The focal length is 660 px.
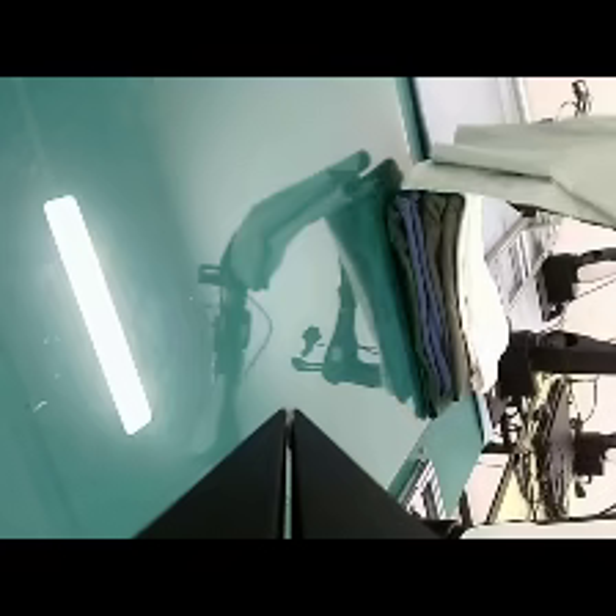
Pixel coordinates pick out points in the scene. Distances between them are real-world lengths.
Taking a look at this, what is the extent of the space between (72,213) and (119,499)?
21.5cm

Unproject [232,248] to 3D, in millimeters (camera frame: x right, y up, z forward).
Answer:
(-53, 68, 641)

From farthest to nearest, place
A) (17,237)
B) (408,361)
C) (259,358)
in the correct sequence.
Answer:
1. (408,361)
2. (259,358)
3. (17,237)

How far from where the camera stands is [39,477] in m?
0.439

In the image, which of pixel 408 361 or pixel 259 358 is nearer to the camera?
pixel 259 358

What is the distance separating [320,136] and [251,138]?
0.157 metres

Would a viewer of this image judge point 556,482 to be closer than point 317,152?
No

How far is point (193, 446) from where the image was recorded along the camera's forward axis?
22.40 inches

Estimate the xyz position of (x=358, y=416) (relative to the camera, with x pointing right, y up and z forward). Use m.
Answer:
(0.091, -0.123, 0.838)

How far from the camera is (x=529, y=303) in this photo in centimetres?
164.3

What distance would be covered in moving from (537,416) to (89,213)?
4.660 feet

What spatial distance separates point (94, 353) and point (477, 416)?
924 millimetres

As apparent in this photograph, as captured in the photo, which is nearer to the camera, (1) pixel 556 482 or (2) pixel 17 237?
(2) pixel 17 237

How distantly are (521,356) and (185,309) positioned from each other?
99.5 cm

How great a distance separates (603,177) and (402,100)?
1.300 feet

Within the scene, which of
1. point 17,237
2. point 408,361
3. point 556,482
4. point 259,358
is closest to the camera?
point 17,237

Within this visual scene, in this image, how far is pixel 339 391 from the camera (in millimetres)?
802

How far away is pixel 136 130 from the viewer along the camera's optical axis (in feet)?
1.785

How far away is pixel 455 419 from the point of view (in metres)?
1.138

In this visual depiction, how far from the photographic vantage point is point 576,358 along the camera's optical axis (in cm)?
137.5

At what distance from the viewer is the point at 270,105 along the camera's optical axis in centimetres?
72.3

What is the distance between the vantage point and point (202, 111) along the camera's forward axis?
0.620 meters

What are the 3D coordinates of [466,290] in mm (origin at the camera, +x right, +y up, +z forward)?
(270, 44, 994)
